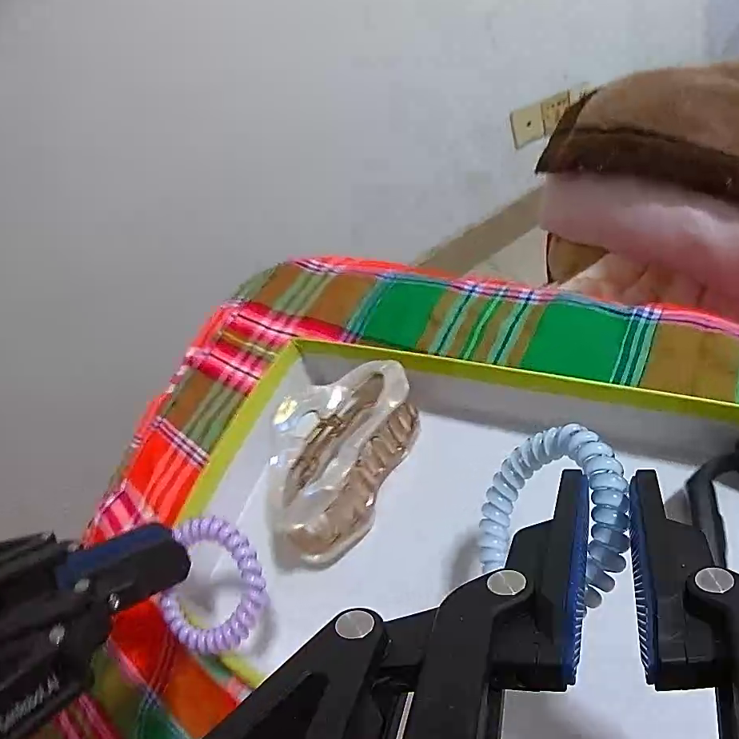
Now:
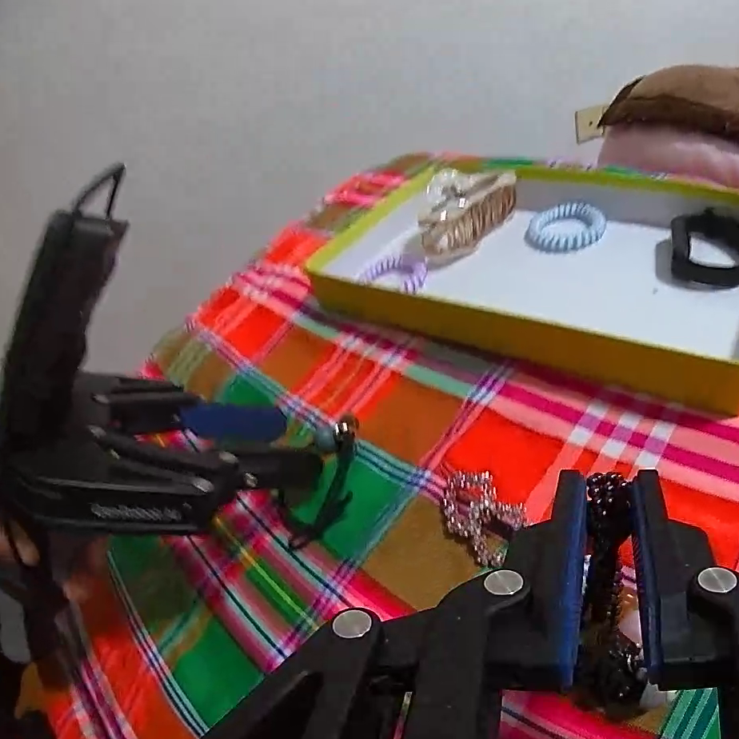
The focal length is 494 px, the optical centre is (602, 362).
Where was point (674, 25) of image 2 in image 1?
[615, 3]
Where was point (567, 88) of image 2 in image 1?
[497, 90]
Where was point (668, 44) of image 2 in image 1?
[609, 24]
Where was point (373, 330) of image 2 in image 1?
hidden
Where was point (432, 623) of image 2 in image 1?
on the gripper
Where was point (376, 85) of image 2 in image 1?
[270, 125]
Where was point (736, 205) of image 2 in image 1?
out of view
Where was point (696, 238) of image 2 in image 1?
[724, 483]
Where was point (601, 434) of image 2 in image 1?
out of view
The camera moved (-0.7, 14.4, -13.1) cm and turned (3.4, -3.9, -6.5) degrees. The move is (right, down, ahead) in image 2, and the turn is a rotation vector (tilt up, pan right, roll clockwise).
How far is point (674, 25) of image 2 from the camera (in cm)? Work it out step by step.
In image 1: (615, 3)
Lens distortion: too large to triangulate
Depth by eye ≈ 116.3 cm
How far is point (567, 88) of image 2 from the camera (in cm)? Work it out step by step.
In image 1: (497, 90)
Lens distortion: too large to triangulate
Depth by eye ≈ 109.0 cm
